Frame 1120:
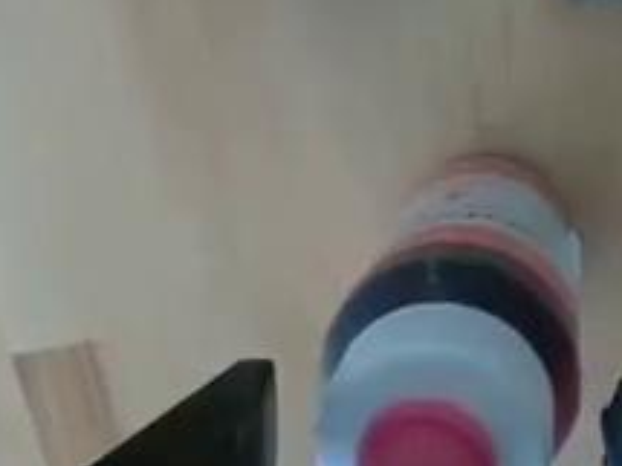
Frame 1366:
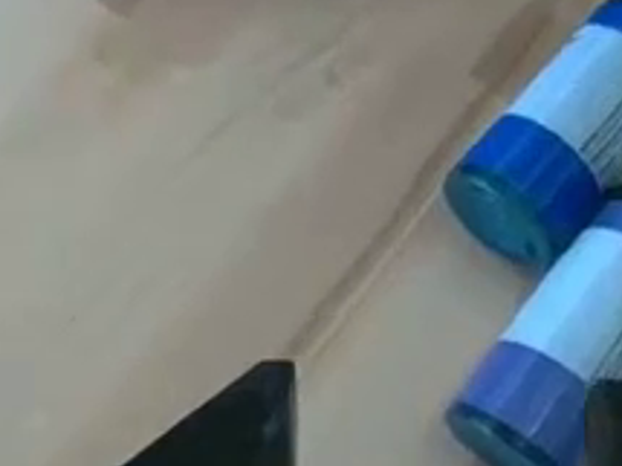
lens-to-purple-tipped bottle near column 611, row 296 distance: 21.8 centimetres
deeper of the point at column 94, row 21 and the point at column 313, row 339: the point at column 94, row 21
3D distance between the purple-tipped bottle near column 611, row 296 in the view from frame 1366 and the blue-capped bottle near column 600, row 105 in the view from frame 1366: 5.2 centimetres
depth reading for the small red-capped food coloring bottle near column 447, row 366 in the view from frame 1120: 9.4 centimetres
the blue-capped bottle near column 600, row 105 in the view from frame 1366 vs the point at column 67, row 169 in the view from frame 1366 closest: the blue-capped bottle near column 600, row 105 in the view from frame 1366
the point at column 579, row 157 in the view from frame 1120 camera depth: 18.7 centimetres
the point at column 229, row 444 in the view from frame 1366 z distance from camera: 8.2 centimetres
